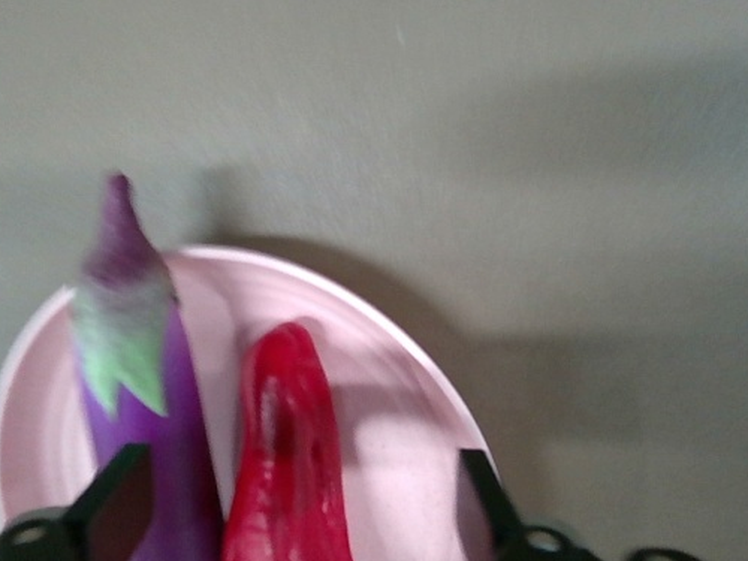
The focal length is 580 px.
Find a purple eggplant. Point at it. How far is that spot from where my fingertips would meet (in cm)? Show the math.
Where the fingertips would meet: pixel (304, 487), depth ≈ 16.4 cm
Purple eggplant: pixel (135, 367), depth ≈ 17.1 cm
Ahead = object depth - fingertip depth = 17.1 - 16.4 = 0.7 cm
Right of the fingertips ≈ -5.0 cm
Down from the fingertips ≈ -3.3 cm
Distance = sqrt(ahead^2 + right^2 + down^2) = sqrt(0.7^2 + (-5.0)^2 + (-3.3)^2) = 6.0 cm
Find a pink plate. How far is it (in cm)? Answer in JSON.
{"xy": [418, 542], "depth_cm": 20.9}
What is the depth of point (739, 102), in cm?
16.8
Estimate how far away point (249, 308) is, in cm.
21.0
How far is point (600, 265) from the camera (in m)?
0.185
